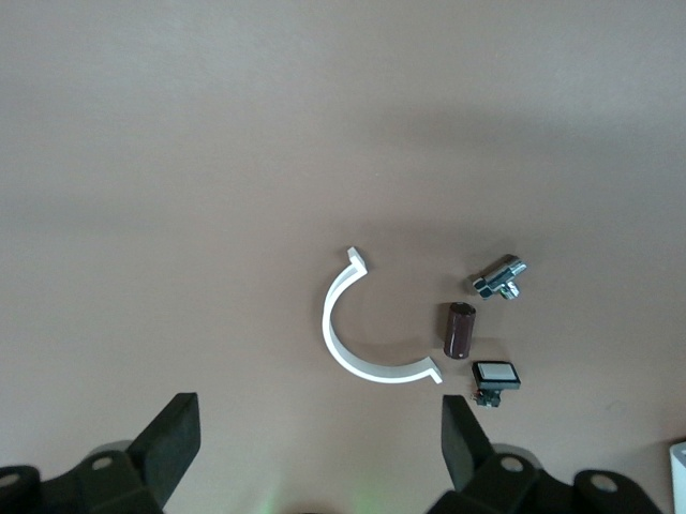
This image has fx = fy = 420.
Q1. Can you measure the surface at (x=212, y=105) to the surface at (x=620, y=39)?
1: 23.6cm 2: 14.4cm 3: 62.8cm 4: 38.5cm
A1. 4

Q2. what is the distance from camera to the surface at (x=645, y=454) minus the distance to the surface at (x=212, y=105)
1: 18.1cm 2: 41.1cm 3: 27.3cm
A2. 1

Q3. Is the surface at (x=620, y=39) more than 68cm from where the picture was taken?
1: No 2: Yes
A3. 1

